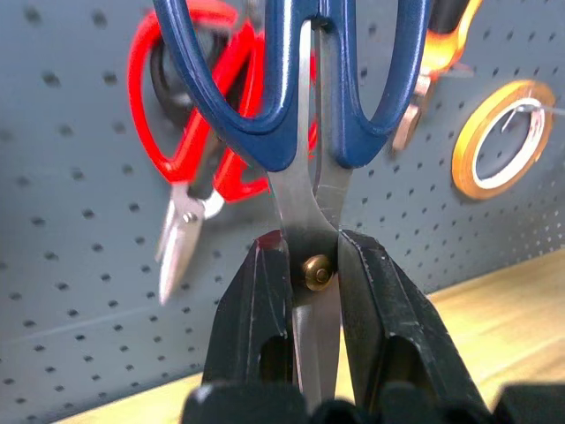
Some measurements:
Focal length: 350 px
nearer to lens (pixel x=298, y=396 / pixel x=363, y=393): pixel x=298, y=396
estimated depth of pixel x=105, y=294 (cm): 23.3
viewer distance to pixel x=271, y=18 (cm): 8.5
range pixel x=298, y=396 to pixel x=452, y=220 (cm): 34.2
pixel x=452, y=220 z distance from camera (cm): 34.5
